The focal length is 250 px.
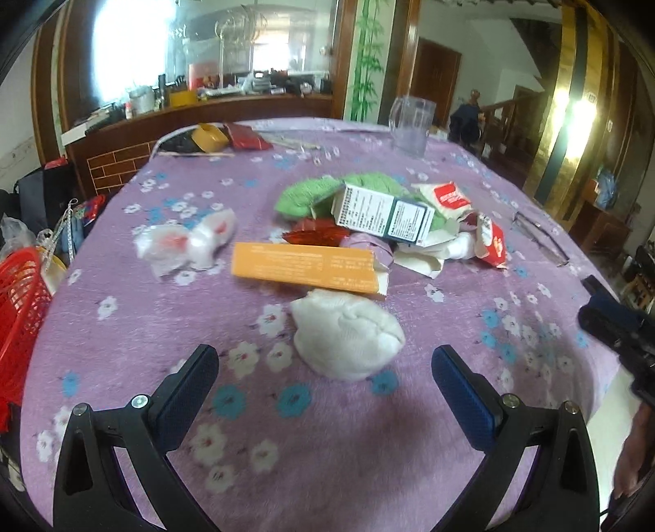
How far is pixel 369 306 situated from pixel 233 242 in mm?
166

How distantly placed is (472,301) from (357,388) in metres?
0.147

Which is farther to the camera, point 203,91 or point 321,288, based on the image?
point 203,91

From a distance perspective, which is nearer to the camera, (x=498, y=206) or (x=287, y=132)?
(x=498, y=206)

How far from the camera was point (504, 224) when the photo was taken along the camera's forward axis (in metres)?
0.349

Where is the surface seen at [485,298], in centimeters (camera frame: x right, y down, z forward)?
(16.3, 2.5, 21.9)

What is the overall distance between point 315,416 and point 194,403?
0.266ft

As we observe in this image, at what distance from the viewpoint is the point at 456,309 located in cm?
20.6

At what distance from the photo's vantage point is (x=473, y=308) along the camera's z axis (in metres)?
0.209

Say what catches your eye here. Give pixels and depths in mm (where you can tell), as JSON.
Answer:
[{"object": "white-and-teal box", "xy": [385, 215], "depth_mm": 193}, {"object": "table", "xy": [123, 368], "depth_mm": 131}, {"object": "red mesh basket", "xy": [21, 303]}, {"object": "crumpled clear wrapper", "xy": [184, 244]}, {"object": "orange carton", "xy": [305, 268], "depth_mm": 152}, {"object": "white wad", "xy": [348, 338], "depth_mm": 130}]

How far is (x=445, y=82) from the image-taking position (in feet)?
11.097

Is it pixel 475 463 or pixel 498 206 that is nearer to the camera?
pixel 475 463

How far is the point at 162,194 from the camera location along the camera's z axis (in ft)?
1.022

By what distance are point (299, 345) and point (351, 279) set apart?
0.054m

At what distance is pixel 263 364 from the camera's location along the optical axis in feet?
0.516

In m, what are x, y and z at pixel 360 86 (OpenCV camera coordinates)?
(0.151, -0.816, 0.864)

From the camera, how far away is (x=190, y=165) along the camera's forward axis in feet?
1.296

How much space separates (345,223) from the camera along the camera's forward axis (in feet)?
0.649
